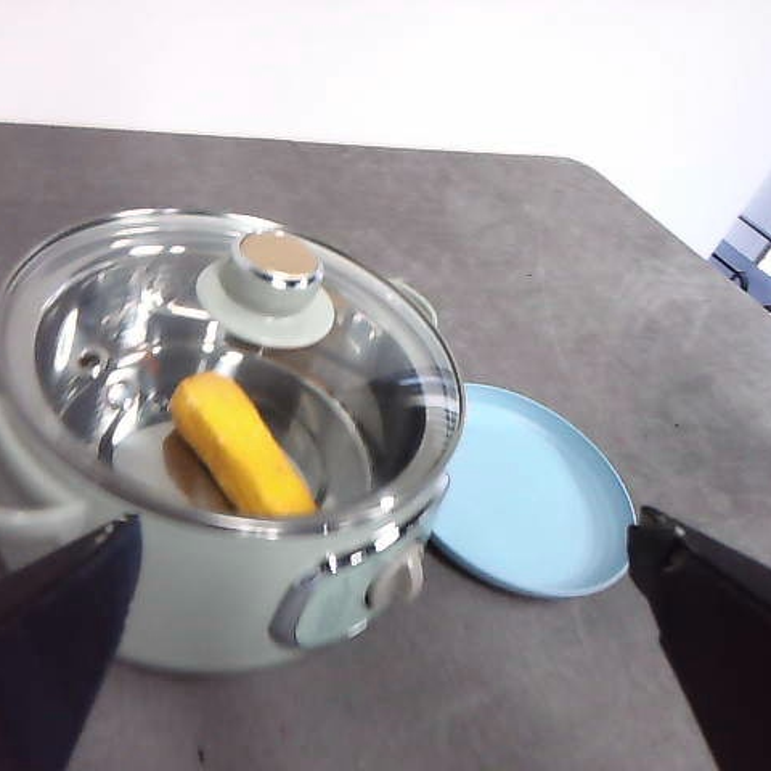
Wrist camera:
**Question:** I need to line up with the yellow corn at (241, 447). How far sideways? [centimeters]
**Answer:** Left: 8.0 cm.

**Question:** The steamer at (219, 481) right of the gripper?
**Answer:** Nope.

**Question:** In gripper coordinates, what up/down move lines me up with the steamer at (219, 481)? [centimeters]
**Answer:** Down: 11.8 cm.

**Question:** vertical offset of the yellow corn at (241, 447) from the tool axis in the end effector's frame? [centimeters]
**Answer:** Down: 9.8 cm.

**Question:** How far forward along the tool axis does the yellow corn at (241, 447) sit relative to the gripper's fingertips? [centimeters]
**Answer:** 24.4 cm.

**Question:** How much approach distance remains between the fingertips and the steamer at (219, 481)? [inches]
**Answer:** 9.6 in.

